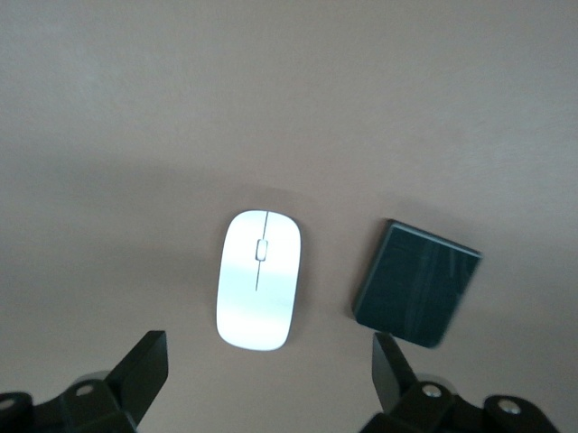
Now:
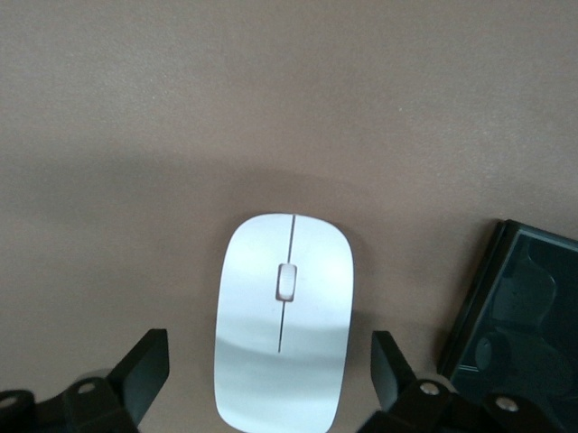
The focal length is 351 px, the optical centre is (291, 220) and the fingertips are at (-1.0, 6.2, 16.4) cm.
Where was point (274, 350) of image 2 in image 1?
[253, 289]
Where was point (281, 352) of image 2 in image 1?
[257, 290]
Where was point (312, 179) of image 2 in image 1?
[279, 190]
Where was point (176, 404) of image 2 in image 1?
[187, 329]
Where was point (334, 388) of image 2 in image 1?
[288, 315]
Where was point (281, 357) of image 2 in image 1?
[257, 293]
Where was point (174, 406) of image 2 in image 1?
[186, 330]
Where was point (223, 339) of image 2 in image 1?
[224, 281]
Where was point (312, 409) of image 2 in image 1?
[275, 328]
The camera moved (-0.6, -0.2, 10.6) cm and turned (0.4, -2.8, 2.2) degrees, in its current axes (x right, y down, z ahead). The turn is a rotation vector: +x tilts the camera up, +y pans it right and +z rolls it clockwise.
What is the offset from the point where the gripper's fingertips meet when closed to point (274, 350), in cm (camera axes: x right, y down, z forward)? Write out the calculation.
Match in image 1: (253, 289)
Lens distortion: small
With the camera's turn undone = (253, 289) rotated by (-0.4, 2.8, -2.2) degrees = (273, 292)
Disparity in y = 292 - 350 = -58 px
Pixels from centre = 292 - 220 = 72 px
Depth = (focal length · move down - pixels from centre · move ahead) / disparity = (351 · (-0.2) - 72 · 10.6) / (-58) = (-70.2 - 763.2) / (-58) = -833.4 / (-58) = 14.4 cm
Right of the camera = (x - centre x) · depth / focal length = (274 - 291) · 14.4 / 351 = -0.7 cm
Down from the camera = (y - centre y) · depth / focal length = (350 - 220) · 14.4 / 351 = 5.3 cm
From the fingertips = (right, down, depth) - fingertips = (-0.7, 5.3, 14.4) - (-1.0, 6.2, 16.4) = (0.3, -0.9, -2.0) cm
Between the fingers? maybe
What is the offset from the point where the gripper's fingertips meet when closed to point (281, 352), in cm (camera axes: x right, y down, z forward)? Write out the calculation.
Match in image 1: (257, 290)
Lens distortion: small
With the camera's turn undone = (257, 290) rotated by (-0.4, 2.8, -2.2) degrees = (277, 293)
Disparity in y = 293 - 352 = -59 px
Pixels from centre = 293 - 220 = 73 px
Depth = (focal length · move down - pixels from centre · move ahead) / disparity = (351 · (-0.2) - 73 · 10.6) / (-59) = (-70.2 - 773.8) / (-59) = -844 / (-59) = 14.3 cm
Right of the camera = (x - centre x) · depth / focal length = (281 - 291) · 14.3 / 351 = -0.4 cm
Down from the camera = (y - centre y) · depth / focal length = (352 - 220) · 14.3 / 351 = 5.4 cm
From the fingertips = (right, down, depth) - fingertips = (-0.4, 5.4, 14.3) - (-1.0, 6.2, 16.4) = (0.6, -0.8, -2.1) cm
Between the fingers? yes
